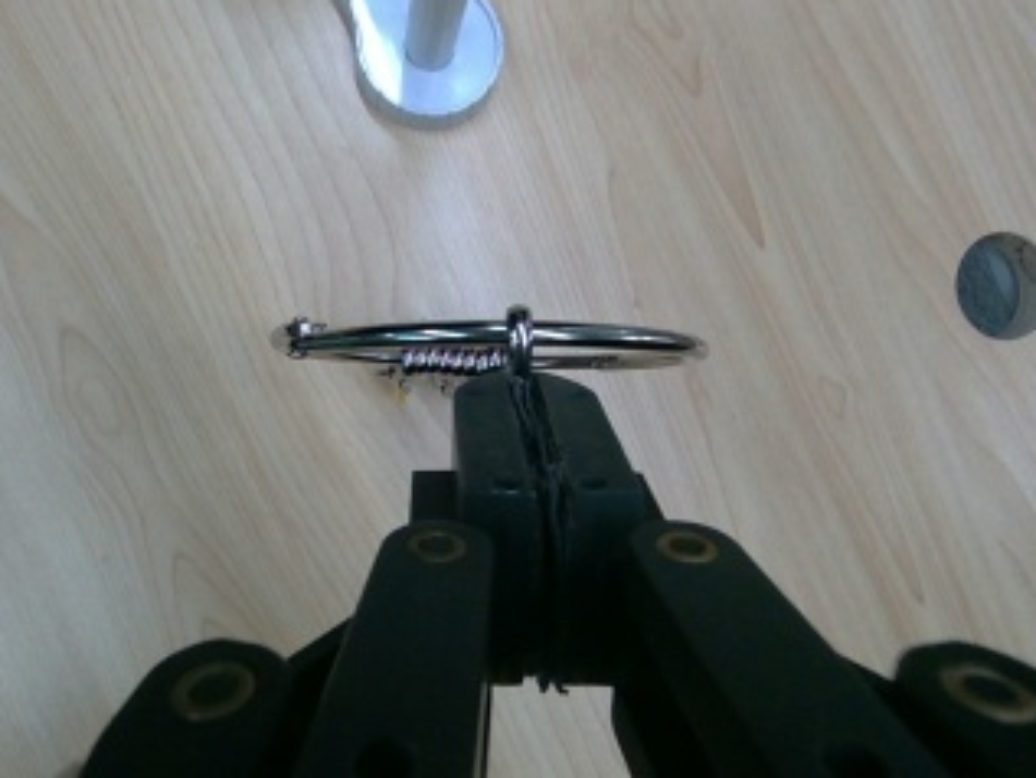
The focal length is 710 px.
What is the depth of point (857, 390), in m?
0.313
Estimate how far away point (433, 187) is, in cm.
28.8
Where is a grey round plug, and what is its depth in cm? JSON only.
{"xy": [1004, 282], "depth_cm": 32.2}
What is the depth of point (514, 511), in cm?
7.9
